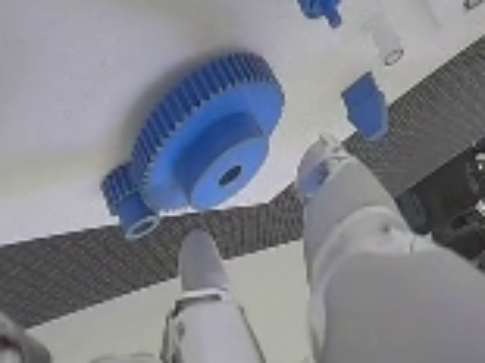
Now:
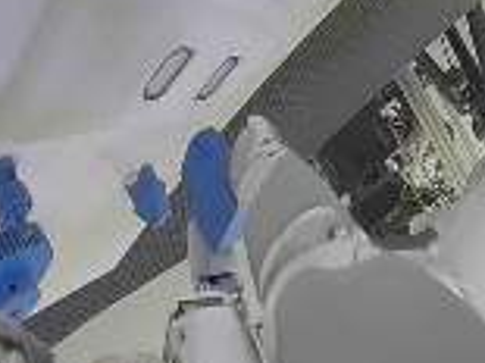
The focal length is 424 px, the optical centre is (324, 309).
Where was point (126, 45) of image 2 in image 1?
out of view
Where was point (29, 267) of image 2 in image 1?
[259, 109]
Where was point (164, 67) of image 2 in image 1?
out of view
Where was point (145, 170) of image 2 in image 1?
[369, 77]
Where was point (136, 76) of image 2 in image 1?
out of view
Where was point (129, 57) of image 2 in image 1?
out of view
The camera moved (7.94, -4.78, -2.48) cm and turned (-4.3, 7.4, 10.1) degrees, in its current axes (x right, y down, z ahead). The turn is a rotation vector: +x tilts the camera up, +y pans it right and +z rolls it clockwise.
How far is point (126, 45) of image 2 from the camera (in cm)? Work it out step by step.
In image 1: out of view, so can't triangulate
Depth: about 12.1 cm
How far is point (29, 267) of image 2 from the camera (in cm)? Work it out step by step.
In image 1: (259, 109)
Lens distortion: too large to triangulate
Depth: about 16.4 cm
